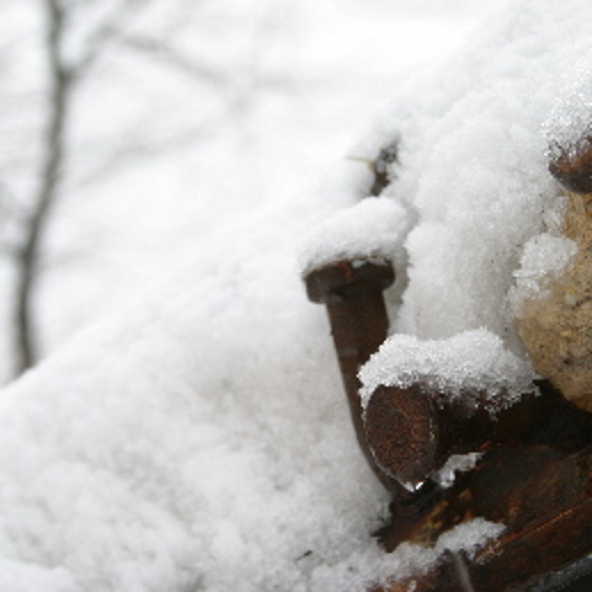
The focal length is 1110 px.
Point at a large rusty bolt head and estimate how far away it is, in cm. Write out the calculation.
Pixel: (403, 433)
Endpoints: (389, 387), (419, 481)
Size in pixels = sqrt((419 - 389)^2 + (481 - 387)^2) = 99 px
Real size: about 2.4 cm
Depth = focal length * real size / size in pixels = 1110 * 2.4 / 99 = 26.9 cm
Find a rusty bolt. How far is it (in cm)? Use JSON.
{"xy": [465, 426], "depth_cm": 27.1}
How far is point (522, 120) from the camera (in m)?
0.30
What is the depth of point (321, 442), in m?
0.34
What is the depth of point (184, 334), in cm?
37.3
